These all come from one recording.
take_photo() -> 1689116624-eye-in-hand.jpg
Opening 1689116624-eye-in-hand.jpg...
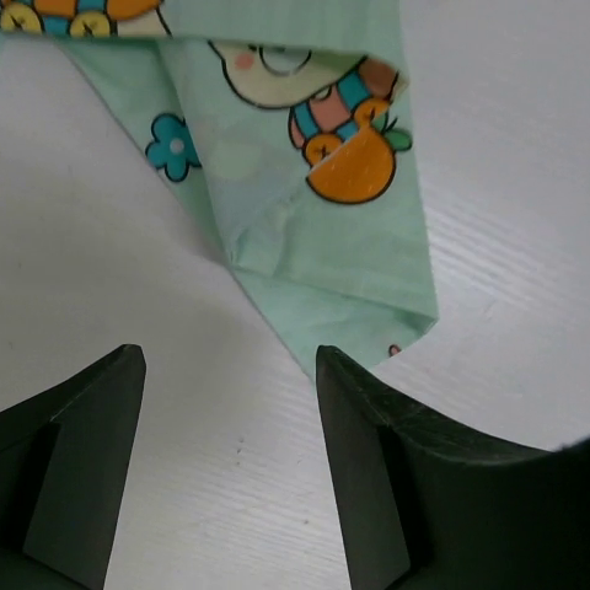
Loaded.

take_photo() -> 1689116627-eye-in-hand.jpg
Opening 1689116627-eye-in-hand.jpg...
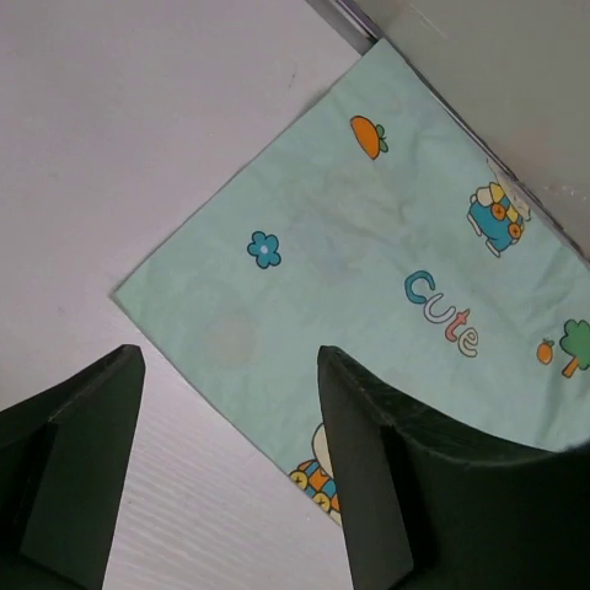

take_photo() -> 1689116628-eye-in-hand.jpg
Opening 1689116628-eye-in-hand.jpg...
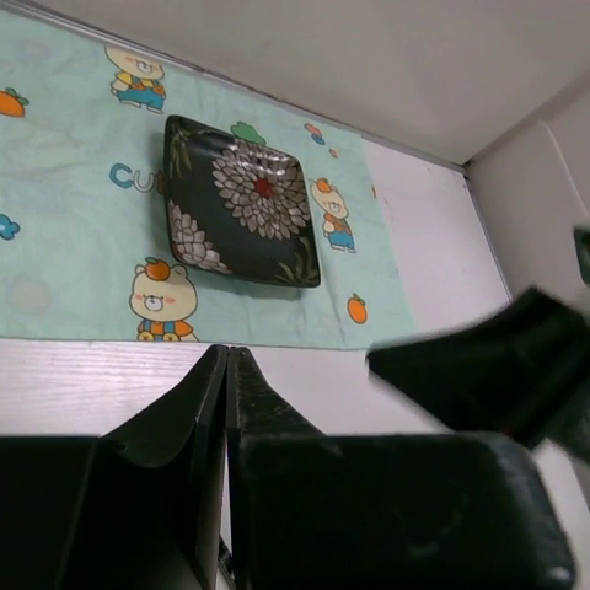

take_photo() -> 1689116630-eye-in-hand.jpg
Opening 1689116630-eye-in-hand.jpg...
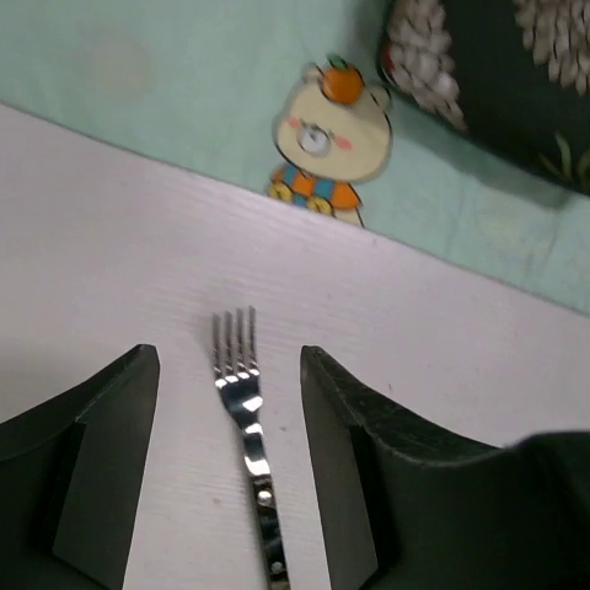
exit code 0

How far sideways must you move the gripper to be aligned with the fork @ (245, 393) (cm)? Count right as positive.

+0.6

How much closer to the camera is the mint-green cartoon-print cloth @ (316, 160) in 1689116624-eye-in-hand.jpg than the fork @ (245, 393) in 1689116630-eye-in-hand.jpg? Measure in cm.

9.5

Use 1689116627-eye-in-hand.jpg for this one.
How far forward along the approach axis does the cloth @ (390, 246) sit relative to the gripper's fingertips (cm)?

18.3

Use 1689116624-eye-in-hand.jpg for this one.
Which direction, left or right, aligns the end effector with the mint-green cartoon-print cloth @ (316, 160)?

right

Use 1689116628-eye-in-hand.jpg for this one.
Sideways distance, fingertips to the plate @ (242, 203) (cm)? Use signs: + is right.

+0.4

